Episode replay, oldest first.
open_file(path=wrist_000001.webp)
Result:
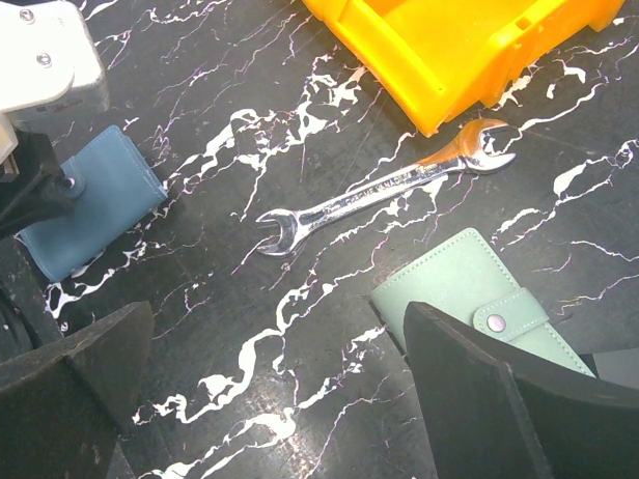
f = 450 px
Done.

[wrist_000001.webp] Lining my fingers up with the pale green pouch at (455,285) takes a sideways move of four inches right.
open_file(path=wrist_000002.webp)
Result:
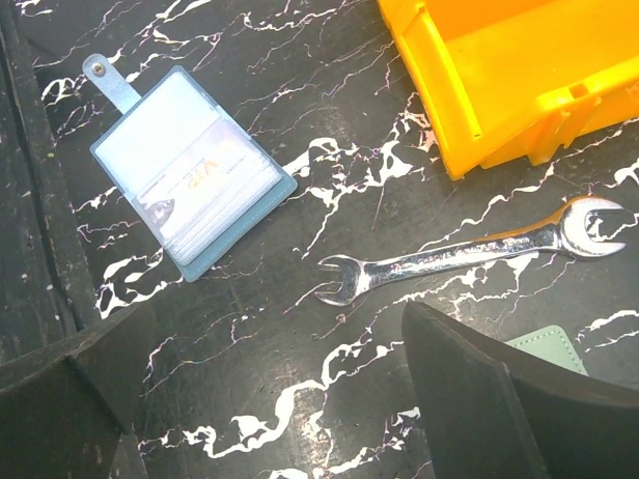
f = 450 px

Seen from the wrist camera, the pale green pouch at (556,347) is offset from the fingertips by six inches right.
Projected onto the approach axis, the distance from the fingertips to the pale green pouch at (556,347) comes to one inch.
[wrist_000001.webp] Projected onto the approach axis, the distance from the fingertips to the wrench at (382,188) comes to six inches.
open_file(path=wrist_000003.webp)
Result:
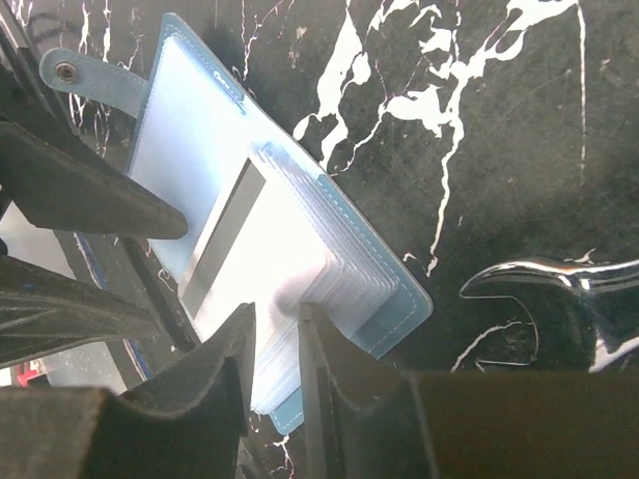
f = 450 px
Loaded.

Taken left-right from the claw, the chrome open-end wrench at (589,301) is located three inches right.
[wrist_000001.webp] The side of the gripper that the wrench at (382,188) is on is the right.
